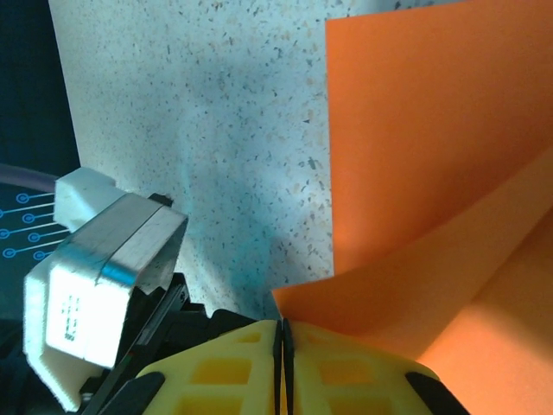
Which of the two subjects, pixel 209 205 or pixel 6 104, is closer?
pixel 209 205

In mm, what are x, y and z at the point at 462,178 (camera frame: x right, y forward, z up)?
(46, 84, 8)

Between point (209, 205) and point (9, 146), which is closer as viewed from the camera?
point (209, 205)

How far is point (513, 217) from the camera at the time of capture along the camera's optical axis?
0.076m

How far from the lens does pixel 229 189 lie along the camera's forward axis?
0.187 meters

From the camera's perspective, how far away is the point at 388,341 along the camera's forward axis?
0.332 ft

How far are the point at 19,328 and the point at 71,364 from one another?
2.99 inches

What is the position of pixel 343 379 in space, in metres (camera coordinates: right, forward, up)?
(0.014, 0.069, -0.035)

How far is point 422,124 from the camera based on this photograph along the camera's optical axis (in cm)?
8.8

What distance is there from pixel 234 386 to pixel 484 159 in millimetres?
74

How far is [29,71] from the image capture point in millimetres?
503

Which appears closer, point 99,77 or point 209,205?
point 209,205

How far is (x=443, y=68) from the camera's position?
0.081 metres

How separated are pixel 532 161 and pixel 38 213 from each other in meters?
0.690

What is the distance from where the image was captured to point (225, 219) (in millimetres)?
197

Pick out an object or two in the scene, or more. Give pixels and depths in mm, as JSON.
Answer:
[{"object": "paper", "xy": [432, 173], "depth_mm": 89}]

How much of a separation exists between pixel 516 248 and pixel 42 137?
64.8cm

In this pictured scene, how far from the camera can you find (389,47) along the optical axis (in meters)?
0.090
